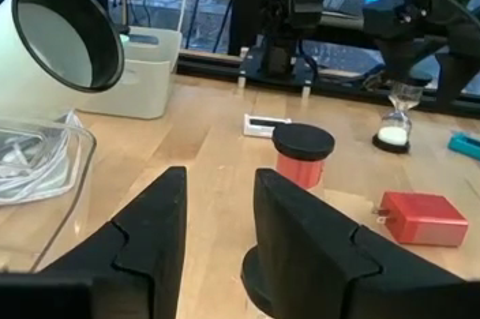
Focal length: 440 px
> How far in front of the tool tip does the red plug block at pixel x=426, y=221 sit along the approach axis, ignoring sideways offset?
22.2 centimetres.
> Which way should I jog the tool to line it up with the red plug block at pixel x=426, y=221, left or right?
Right.
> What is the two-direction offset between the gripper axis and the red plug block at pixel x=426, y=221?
20.0 centimetres right and 16.1 centimetres down.
